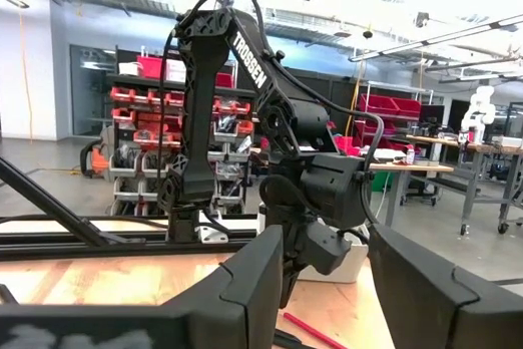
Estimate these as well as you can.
- Does the robot need to move its hand up or down, as its camera sees things, to point at the red pencil seen at column 327, row 340?
- Down
- The red pencil seen at column 327, row 340 — left of the gripper or not?
- No
- Determine the axial distance between the fingertips and the red pencil seen at column 327, row 340. I need it in centimetres.
- About 21.4 centimeters
